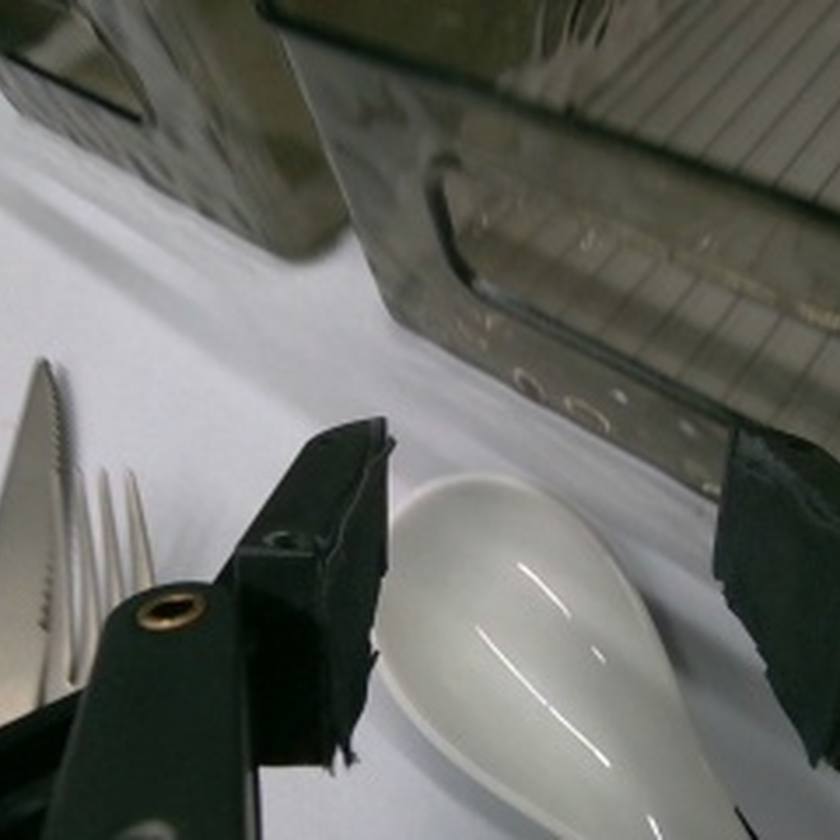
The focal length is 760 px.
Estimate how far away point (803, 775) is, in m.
0.117
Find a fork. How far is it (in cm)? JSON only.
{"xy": [96, 582], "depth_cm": 15.5}
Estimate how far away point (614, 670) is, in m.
0.111
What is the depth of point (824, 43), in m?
0.206
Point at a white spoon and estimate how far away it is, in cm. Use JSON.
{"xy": [526, 673], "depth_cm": 11.5}
